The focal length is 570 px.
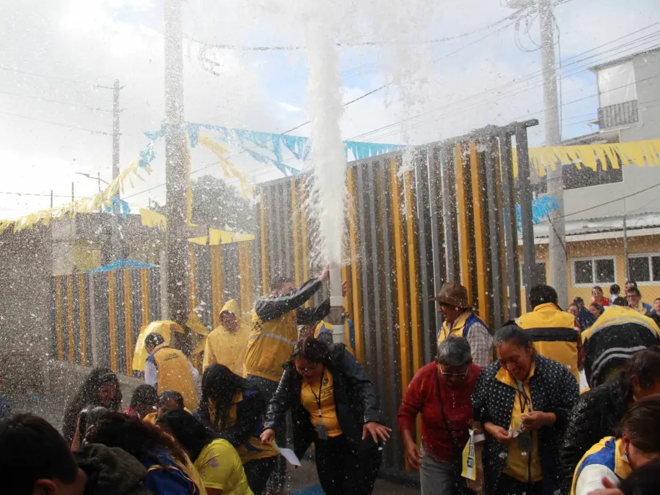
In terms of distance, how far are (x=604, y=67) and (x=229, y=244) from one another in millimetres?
22040

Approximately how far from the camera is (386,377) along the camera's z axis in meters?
5.74

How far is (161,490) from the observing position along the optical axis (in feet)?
7.25

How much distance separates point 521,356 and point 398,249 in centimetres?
242

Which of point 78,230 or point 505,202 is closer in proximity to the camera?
point 505,202

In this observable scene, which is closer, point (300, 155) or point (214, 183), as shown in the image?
point (300, 155)

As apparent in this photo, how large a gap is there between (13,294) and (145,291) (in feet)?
10.4

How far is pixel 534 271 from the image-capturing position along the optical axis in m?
4.78

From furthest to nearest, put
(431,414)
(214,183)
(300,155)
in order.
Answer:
(214,183) → (300,155) → (431,414)

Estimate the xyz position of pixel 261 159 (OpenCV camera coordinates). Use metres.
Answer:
(-1.06, -1.37, 8.90)

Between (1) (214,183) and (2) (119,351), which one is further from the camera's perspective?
(1) (214,183)

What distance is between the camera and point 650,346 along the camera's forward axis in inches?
127

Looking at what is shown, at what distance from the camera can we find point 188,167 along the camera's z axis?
7.47 meters

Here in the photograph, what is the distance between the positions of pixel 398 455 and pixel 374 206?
2443mm

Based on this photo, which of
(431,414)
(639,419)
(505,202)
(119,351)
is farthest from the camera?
(119,351)

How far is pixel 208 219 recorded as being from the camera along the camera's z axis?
10178mm

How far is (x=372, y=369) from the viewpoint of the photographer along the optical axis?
5866 mm

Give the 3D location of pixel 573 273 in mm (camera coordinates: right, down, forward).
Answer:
(8958, 968, 21350)

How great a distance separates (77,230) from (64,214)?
277 centimetres

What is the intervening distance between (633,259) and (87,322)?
17440 mm

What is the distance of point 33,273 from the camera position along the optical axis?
38.3 feet

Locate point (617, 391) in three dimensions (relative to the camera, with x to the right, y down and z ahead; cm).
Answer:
(133, 67, 270)

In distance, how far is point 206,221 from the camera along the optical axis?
950cm
